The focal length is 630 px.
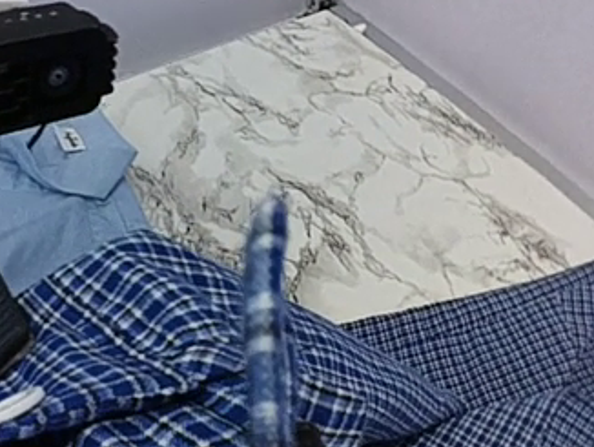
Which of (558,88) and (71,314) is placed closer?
(71,314)

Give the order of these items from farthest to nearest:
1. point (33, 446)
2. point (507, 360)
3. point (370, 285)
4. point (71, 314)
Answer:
point (370, 285) → point (507, 360) → point (71, 314) → point (33, 446)

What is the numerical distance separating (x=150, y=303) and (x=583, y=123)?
20.49 inches

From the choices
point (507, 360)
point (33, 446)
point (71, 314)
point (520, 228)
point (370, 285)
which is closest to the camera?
point (33, 446)

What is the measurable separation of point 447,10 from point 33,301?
59.7cm

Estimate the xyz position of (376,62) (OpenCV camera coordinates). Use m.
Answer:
(0.089, -0.175, 0.672)

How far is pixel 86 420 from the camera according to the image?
10.0 cm

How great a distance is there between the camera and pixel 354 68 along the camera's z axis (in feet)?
2.18

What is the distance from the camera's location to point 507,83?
60.0 cm

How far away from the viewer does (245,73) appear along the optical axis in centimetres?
65.1

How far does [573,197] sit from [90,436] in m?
0.54

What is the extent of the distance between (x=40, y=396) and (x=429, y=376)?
355mm

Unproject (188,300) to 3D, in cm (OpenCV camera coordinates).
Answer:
(-2.1, 1.5, 12.0)

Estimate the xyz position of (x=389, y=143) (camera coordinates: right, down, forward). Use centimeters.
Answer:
(8.7, -7.5, 58.6)

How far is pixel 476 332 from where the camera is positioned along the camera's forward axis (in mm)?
437

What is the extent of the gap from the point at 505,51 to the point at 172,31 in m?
0.38

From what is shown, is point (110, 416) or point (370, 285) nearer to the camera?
point (110, 416)

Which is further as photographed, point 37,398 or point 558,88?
point 558,88

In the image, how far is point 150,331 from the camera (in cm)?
11.6

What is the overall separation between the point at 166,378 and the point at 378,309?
14.60 inches

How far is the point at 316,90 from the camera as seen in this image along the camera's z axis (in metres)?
0.64

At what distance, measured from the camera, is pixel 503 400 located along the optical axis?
39.7 cm

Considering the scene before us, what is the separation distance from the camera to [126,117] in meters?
0.60
